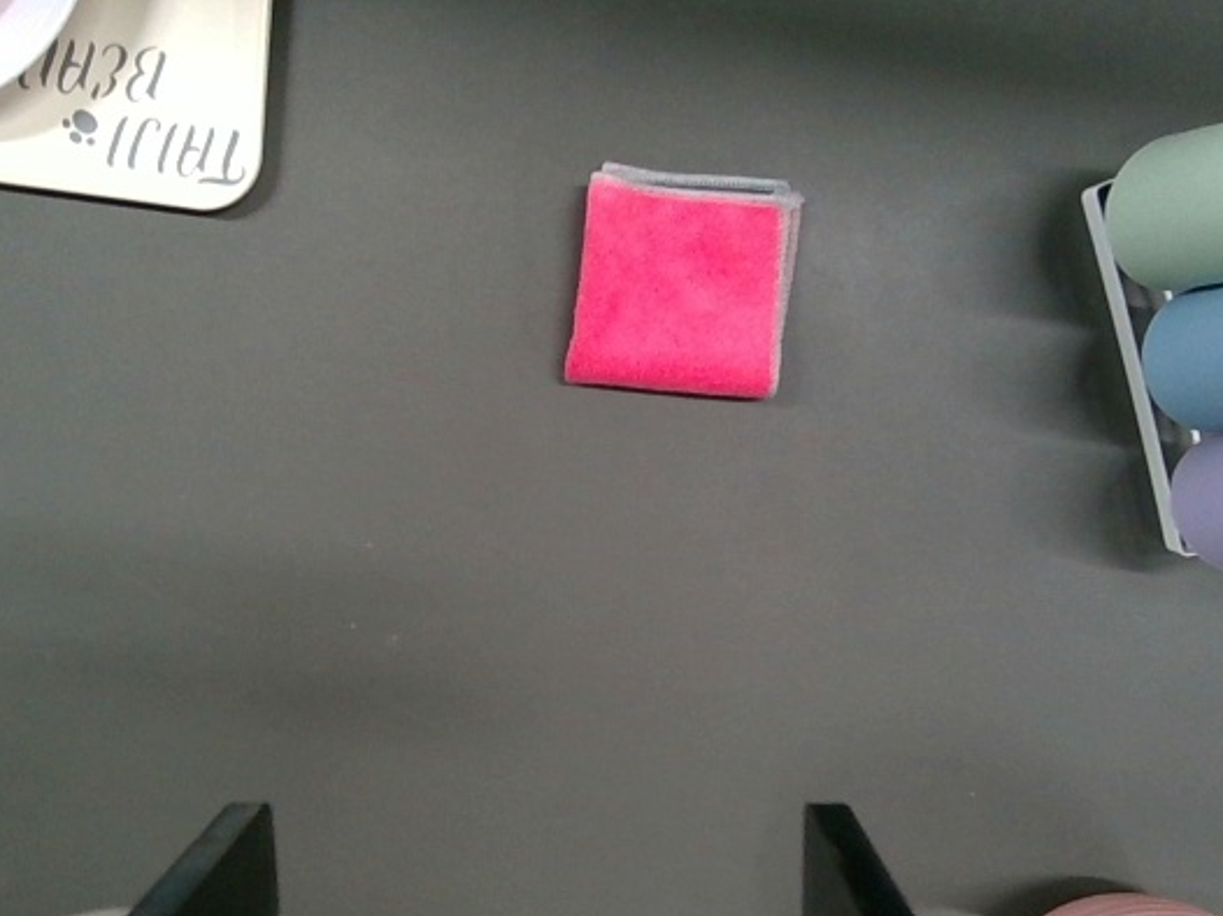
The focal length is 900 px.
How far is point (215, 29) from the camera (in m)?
0.498
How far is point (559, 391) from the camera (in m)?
0.530
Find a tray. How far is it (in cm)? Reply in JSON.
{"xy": [136, 122], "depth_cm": 50.7}
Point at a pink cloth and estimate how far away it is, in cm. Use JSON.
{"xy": [682, 284], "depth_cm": 50.1}
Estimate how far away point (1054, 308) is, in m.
0.516
